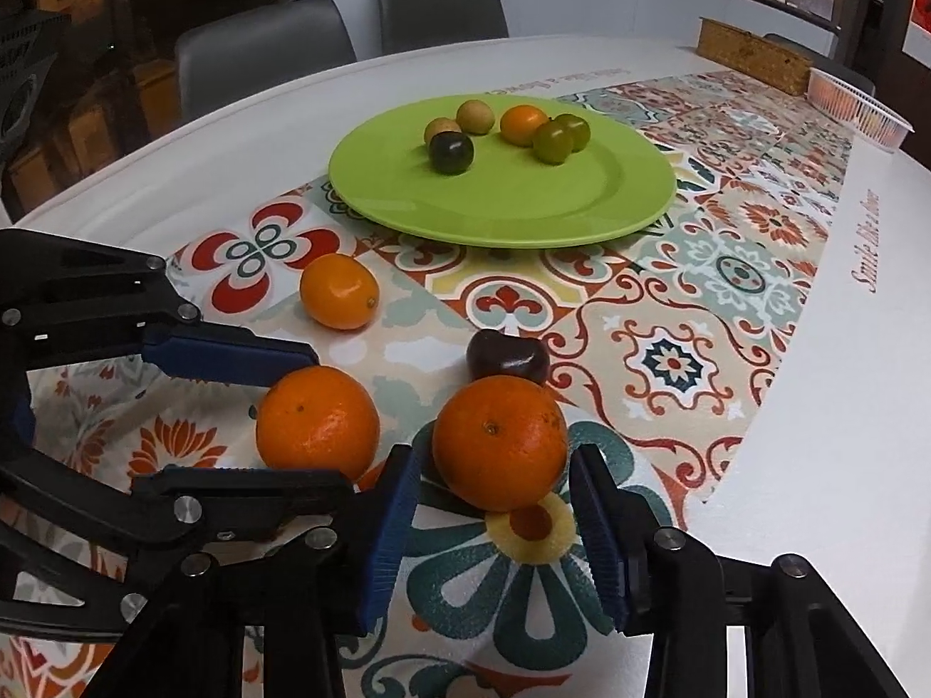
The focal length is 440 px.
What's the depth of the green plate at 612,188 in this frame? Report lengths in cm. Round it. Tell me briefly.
Looks like 25 centimetres.
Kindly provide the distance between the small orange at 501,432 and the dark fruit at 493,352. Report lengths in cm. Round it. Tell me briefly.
Looks like 4 centimetres.
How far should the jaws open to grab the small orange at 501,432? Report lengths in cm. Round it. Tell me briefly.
4 centimetres
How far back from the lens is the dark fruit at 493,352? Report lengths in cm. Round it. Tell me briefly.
I'd say 15 centimetres.
